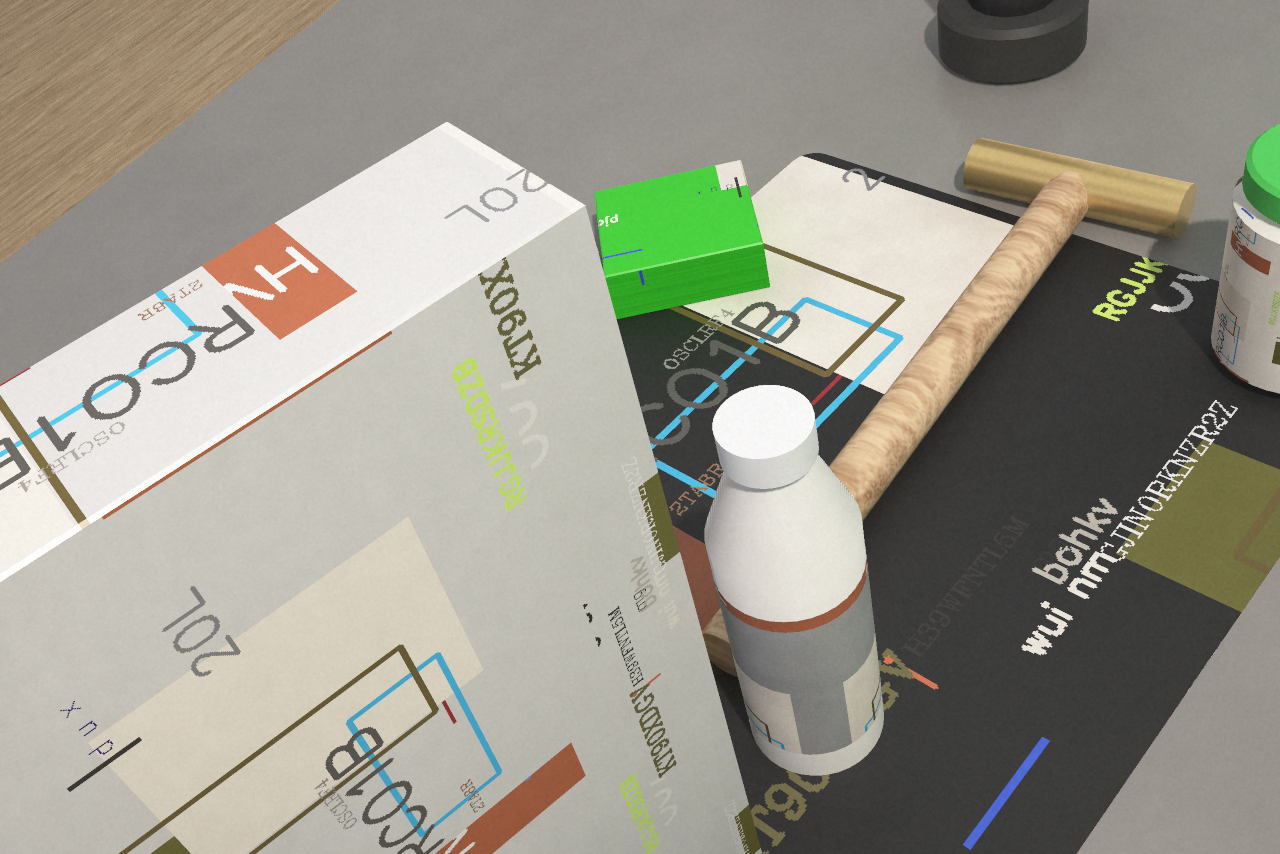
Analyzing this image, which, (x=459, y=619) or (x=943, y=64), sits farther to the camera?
(x=943, y=64)

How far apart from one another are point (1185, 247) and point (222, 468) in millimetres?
531

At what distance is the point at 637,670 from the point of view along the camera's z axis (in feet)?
1.169

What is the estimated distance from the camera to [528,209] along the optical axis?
26.5 centimetres

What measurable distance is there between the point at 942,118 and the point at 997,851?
443mm

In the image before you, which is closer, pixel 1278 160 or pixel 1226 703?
pixel 1226 703

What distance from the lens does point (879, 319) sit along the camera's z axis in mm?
641

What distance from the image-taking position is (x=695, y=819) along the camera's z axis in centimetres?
41.8

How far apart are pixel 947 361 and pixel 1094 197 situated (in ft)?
0.452

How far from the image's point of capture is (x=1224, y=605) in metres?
0.495

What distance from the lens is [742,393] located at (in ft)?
1.289

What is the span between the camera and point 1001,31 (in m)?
0.736

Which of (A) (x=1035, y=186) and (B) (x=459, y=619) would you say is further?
(A) (x=1035, y=186)

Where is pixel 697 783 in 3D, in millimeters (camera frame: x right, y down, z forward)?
(18, 111, 408)

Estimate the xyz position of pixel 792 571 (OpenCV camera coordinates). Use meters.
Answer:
(0.046, 0.044, 0.397)

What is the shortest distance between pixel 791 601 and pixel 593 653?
87mm

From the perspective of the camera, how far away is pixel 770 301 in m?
0.666

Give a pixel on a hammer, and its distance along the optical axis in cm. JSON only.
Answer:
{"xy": [990, 302], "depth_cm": 60.0}
